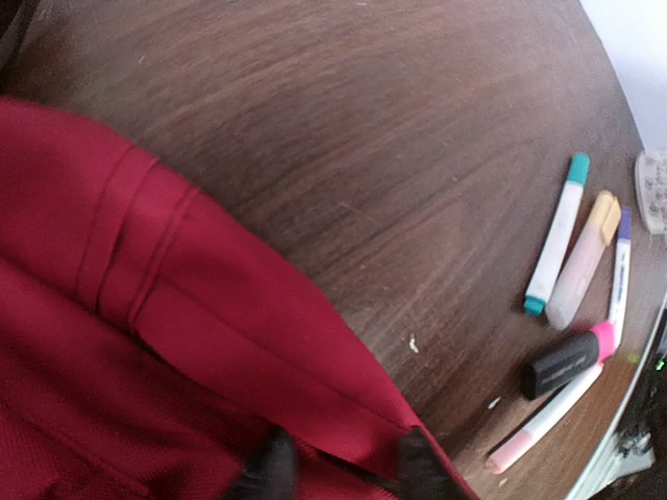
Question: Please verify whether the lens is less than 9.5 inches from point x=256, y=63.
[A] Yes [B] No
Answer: A

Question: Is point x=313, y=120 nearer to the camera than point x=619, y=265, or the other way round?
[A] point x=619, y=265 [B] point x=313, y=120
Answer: B

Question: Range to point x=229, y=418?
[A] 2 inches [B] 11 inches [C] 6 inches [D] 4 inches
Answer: D

